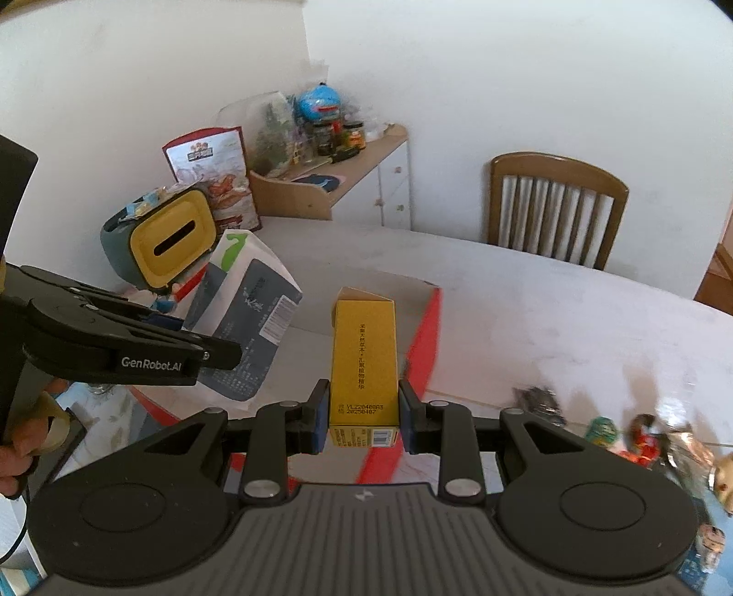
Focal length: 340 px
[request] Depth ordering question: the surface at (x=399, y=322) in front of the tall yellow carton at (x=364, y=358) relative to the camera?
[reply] No.
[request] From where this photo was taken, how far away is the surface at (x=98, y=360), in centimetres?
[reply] 11 cm.
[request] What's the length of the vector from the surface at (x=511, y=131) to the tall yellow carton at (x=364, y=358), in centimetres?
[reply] 106 cm.
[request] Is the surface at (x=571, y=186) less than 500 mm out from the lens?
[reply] No.
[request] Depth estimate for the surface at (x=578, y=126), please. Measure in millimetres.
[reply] 791 mm.
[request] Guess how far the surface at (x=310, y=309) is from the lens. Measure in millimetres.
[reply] 399 mm.
